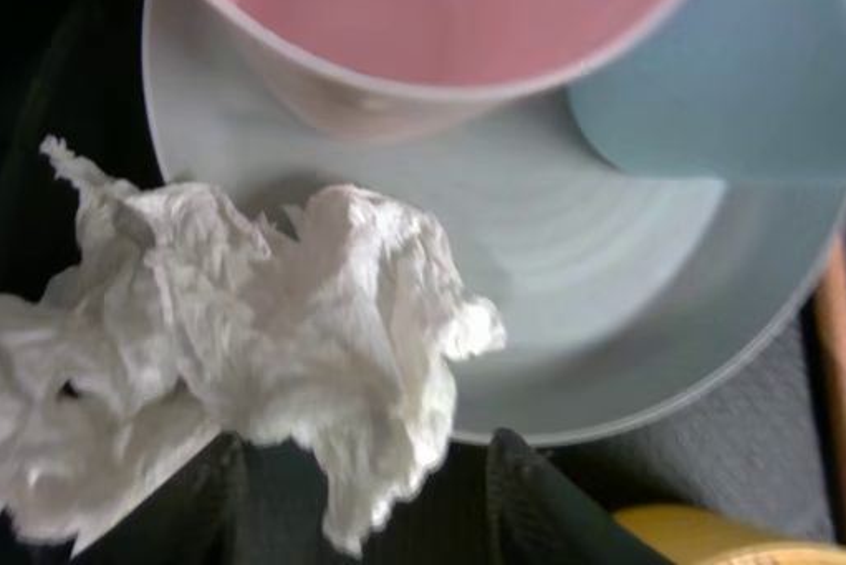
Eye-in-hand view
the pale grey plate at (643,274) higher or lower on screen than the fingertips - Higher.
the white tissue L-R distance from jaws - 30mm to the left.
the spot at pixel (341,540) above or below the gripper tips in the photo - Below.
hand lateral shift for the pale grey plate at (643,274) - 81mm to the right.
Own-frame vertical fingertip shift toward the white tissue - Up.
